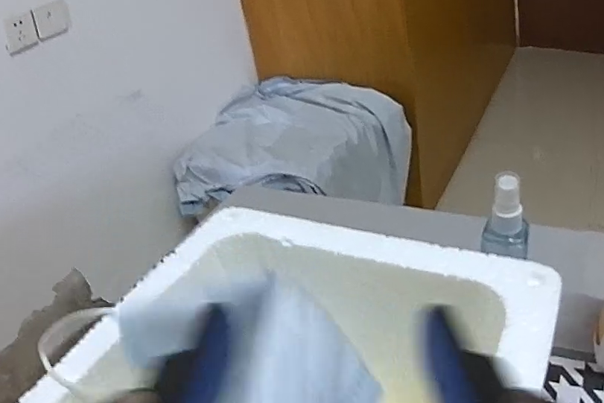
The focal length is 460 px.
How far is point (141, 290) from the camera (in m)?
0.203
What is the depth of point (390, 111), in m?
1.358
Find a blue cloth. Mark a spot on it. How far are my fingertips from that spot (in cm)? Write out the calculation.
Where the fingertips would meet: pixel (330, 322), depth ≈ 12.9 cm
Blue cloth: pixel (290, 135), depth ≈ 129.2 cm
Forward = object depth - fingertip depth = 129.2 - 12.9 = 116.3 cm
Right of the fingertips ≈ -10.4 cm
Down from the fingertips ≈ -21.1 cm
Straight-line distance = √(forward² + right² + down²) = √(116.3² + (-10.4)² + (-21.1)²) = 118.7 cm
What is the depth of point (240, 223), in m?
0.238
